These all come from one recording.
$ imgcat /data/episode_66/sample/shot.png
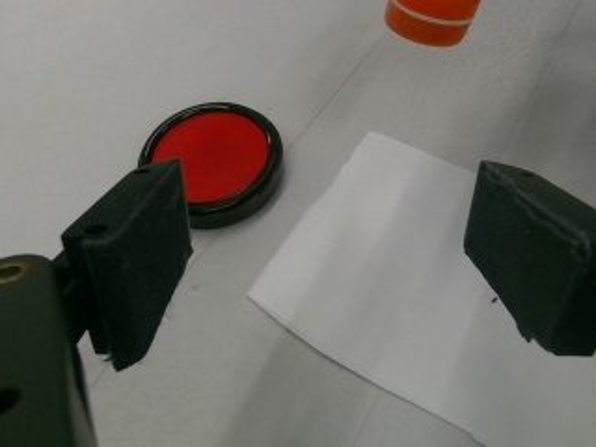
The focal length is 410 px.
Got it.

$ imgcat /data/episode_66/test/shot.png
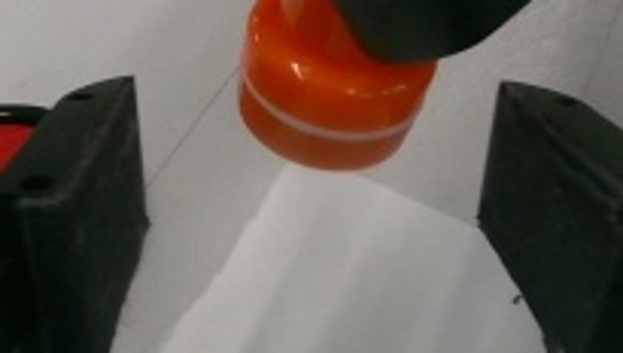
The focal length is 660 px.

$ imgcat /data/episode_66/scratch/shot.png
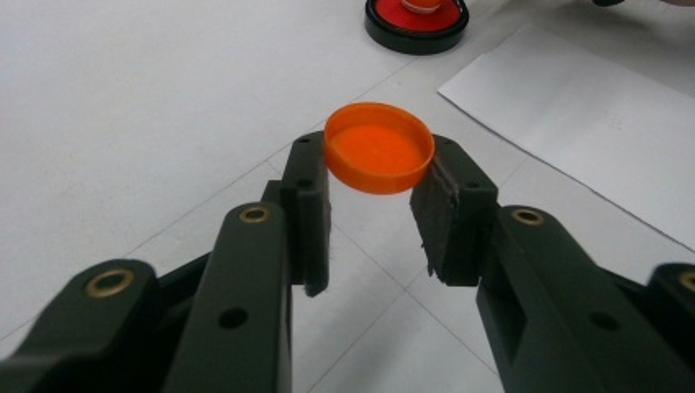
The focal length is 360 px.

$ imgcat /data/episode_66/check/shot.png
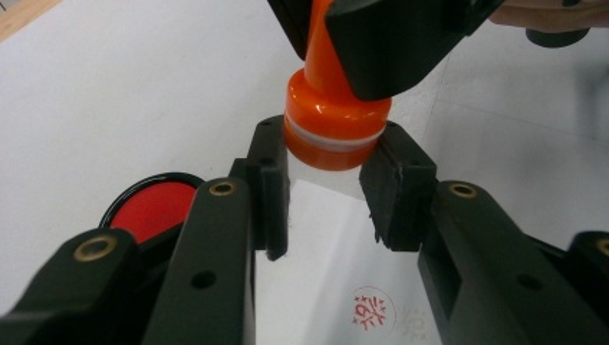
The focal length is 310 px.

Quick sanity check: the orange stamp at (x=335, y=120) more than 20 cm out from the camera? No.
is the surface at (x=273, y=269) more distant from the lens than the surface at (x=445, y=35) Yes.
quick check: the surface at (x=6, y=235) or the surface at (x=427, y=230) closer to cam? surface at (x=427, y=230)
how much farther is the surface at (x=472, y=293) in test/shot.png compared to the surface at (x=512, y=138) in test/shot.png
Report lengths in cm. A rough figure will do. 6
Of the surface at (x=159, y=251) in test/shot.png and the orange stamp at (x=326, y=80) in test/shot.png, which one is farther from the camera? surface at (x=159, y=251) in test/shot.png
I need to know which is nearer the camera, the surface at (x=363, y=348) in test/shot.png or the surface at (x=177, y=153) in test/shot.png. surface at (x=363, y=348) in test/shot.png
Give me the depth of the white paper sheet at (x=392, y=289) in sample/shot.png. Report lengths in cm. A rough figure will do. 16
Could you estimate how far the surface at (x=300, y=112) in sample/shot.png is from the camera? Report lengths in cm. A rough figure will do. 22
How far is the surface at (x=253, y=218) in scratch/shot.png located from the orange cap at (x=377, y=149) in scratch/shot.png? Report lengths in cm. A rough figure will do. 4
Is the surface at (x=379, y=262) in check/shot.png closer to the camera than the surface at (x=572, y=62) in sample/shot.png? Yes.
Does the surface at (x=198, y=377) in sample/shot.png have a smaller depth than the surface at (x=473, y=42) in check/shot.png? Yes.
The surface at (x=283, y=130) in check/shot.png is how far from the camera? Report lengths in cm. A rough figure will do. 9
